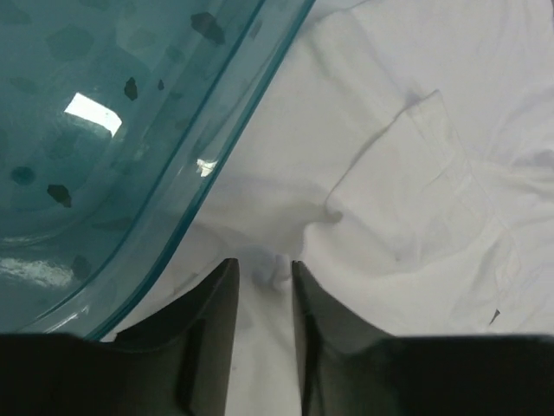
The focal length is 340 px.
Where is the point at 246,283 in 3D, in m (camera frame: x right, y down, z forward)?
(-0.021, 0.043, 0.197)

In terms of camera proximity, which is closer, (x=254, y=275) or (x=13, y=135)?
(x=13, y=135)

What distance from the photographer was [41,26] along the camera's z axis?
0.146 meters

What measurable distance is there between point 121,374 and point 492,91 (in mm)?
293

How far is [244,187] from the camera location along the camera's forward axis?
0.189 metres

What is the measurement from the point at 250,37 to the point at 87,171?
10.8 centimetres

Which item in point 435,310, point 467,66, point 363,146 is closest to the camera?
point 363,146

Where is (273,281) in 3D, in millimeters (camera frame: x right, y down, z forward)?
(-6, 42, 203)

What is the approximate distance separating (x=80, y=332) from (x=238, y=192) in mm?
107

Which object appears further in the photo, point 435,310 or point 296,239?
point 435,310

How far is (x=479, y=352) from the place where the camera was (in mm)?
33

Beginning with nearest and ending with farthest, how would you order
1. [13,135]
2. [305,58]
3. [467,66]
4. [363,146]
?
[13,135]
[305,58]
[363,146]
[467,66]

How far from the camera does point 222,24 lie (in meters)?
0.173

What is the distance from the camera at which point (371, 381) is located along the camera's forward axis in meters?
0.036

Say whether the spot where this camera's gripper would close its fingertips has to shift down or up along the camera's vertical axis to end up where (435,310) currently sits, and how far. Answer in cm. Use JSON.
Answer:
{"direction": "down", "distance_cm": 5.2}

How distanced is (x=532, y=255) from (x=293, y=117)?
0.251m

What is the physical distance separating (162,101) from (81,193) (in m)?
0.059

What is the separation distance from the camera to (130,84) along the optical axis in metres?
0.162

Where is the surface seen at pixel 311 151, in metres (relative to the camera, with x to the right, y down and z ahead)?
(0.017, -0.035, 0.201)

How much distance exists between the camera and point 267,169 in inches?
7.60

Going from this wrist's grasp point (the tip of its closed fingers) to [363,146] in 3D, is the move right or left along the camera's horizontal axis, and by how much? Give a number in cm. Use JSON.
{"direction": "right", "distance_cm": 6.0}

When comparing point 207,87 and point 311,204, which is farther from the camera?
point 311,204

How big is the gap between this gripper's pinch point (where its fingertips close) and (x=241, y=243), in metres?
0.048

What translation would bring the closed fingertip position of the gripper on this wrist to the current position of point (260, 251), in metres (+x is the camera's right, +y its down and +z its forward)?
(-0.004, 0.000, 0.050)

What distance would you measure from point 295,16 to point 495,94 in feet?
0.546

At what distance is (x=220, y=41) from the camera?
17.4cm

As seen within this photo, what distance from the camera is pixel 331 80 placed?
200 millimetres
